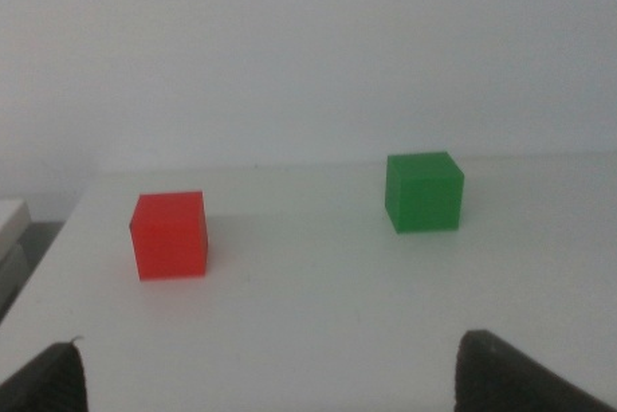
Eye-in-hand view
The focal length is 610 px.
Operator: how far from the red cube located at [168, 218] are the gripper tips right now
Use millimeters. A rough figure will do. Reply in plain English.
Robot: Distance from the fingertips to the red cube located at [168, 218]: 333 mm.
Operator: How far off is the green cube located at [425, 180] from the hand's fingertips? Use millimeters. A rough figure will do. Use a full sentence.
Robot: Measured from the fingertips, the green cube located at [425, 180] is 383 mm away.
